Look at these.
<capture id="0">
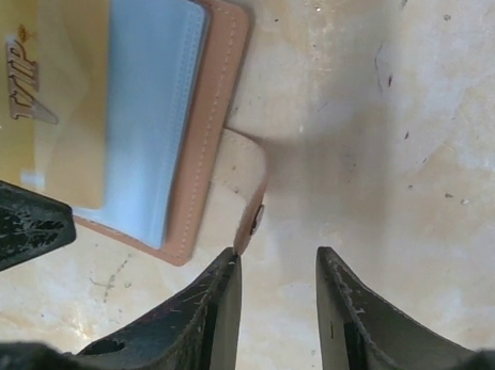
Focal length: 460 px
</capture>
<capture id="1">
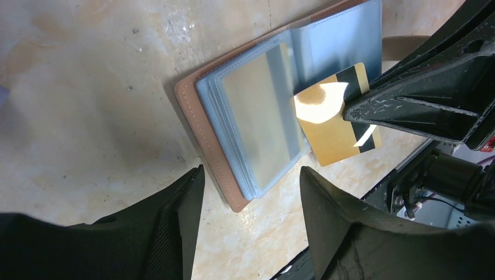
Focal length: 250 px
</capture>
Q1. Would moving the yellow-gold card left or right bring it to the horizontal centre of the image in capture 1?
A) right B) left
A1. B) left

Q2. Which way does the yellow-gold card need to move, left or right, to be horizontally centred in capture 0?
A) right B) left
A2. A) right

